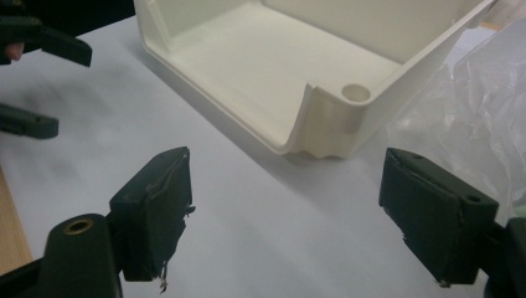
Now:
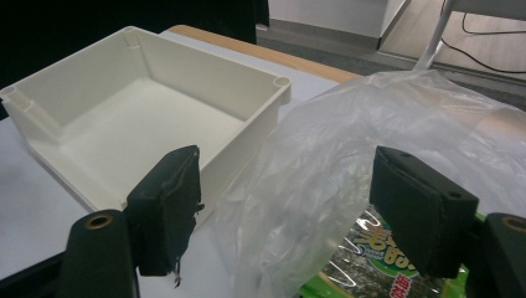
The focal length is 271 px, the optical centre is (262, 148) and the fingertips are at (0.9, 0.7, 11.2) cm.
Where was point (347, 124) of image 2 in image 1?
out of view
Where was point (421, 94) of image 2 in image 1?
out of view
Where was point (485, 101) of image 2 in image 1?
out of view
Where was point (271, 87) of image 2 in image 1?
[450, 11]
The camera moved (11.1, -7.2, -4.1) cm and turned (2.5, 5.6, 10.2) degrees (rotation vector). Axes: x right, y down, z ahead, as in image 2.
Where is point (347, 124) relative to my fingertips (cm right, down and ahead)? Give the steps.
In image 1: out of view, so can't triangulate
Estimated depth ≈ 27.2 cm
Right of the camera = (x − centre x) × depth ÷ focal length = (347 − 262) × 27.2 ÷ 271 = 8.5 cm
Down from the camera = (y − centre y) × depth ÷ focal length = (124 − 148) × 27.2 ÷ 271 = -2.4 cm
From the fingertips = (right, down, depth) − fingertips = (8.5, -2.4, 27.2) − (0.9, 0.7, 11.2) = (7.6, -3.1, 16.0) cm
Between the fingers? no
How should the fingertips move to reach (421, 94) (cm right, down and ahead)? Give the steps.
In image 1: out of view, so can't triangulate
Estimated depth ≈ 24.6 cm
Right of the camera = (x − centre x) × depth ÷ focal length = (421 − 262) × 24.6 ÷ 271 = 14.4 cm
Down from the camera = (y − centre y) × depth ÷ focal length = (94 − 148) × 24.6 ÷ 271 = -4.9 cm
From the fingertips = (right, down, depth) − fingertips = (14.4, -4.9, 24.6) − (0.9, 0.7, 11.2) = (13.5, -5.6, 13.4) cm
Between the fingers? no
